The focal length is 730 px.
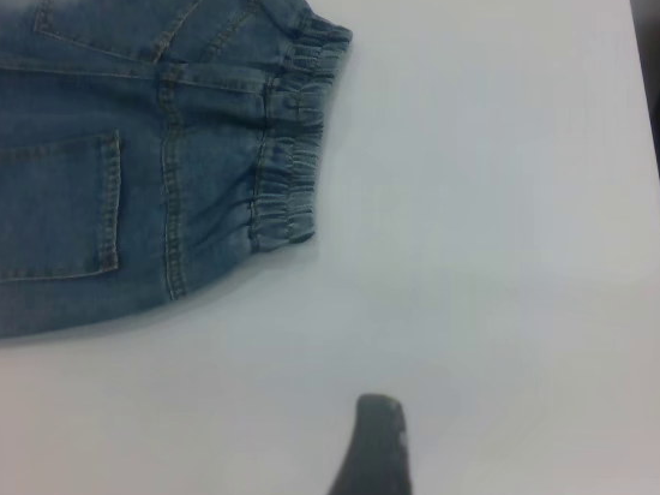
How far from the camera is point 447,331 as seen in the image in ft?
1.48

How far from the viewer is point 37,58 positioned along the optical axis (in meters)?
0.54

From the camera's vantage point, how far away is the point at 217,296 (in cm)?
45.8

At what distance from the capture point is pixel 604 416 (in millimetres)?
426

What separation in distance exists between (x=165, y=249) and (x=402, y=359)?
0.539 feet

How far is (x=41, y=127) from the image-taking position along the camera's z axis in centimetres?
52.3

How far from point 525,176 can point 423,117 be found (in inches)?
3.41

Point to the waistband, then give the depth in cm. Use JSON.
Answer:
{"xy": [294, 136], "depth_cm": 51.3}

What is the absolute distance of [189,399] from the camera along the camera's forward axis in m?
0.42

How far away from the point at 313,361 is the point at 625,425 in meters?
0.18

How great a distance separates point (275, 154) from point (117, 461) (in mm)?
221

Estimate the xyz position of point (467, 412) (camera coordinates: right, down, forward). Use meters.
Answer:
(0.079, 0.095, 0.424)

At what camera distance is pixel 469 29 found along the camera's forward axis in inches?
23.36

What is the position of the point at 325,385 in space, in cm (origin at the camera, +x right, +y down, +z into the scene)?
(-0.2, 8.1, 43.0)

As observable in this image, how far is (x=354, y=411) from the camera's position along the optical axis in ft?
1.39
